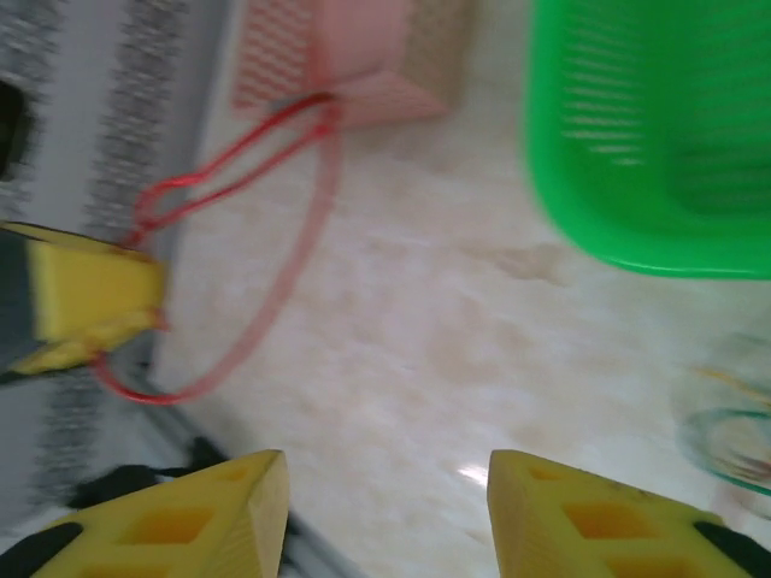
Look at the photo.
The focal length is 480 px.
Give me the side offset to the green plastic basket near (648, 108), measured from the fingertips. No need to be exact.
Right by 6 in.
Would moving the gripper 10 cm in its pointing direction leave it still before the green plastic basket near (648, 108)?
Yes.
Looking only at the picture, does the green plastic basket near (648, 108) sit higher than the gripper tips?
Yes.
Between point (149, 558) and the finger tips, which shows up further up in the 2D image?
The finger tips.
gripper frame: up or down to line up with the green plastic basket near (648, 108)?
Up.
